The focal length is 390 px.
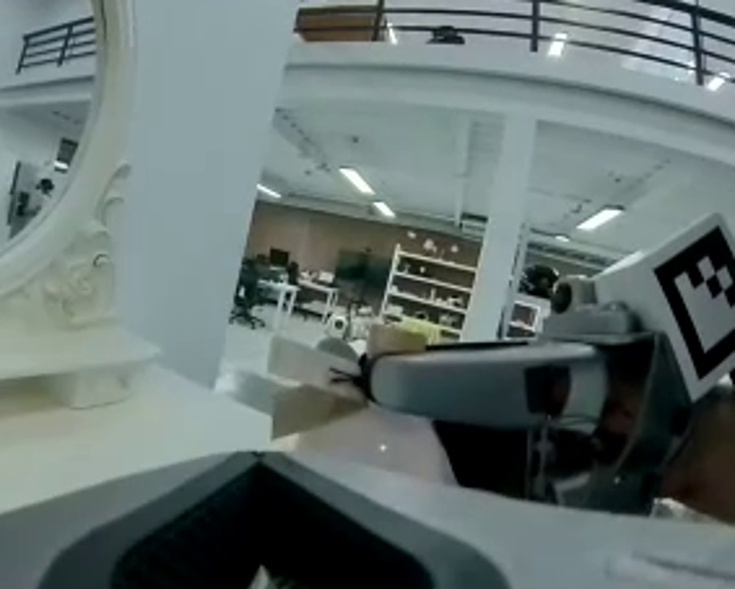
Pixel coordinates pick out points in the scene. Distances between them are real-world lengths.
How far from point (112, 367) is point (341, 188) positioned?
4.11 meters

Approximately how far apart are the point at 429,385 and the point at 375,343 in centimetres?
3.6

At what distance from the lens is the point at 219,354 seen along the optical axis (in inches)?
46.24

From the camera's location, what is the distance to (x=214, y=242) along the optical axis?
97.5 centimetres

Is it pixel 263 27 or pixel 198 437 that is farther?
pixel 263 27

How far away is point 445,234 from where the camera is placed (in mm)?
4820

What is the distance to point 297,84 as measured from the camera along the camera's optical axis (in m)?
3.06

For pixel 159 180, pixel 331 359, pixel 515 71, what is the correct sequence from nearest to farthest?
pixel 331 359
pixel 159 180
pixel 515 71

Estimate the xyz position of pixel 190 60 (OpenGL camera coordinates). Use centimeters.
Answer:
(-34.7, 49.6, -67.4)

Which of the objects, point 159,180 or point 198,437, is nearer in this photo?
point 198,437

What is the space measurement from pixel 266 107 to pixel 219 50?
31.9cm

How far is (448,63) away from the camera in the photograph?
2.69 meters

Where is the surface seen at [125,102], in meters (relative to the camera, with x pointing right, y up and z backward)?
(-0.397, 0.332, -0.529)

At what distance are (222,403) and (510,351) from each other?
66.2 cm

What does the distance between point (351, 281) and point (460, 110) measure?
248.7 cm

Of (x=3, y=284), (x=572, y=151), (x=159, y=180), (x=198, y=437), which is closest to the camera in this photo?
(x=3, y=284)

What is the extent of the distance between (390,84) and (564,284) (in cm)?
310.0

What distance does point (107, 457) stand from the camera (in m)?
0.42

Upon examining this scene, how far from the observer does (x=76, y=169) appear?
49.9cm

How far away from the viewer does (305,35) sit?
3229 mm

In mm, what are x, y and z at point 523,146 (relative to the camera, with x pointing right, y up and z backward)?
(1127, 1003, -2683)

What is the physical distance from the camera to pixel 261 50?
0.96 metres

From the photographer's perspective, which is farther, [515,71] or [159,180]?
[515,71]
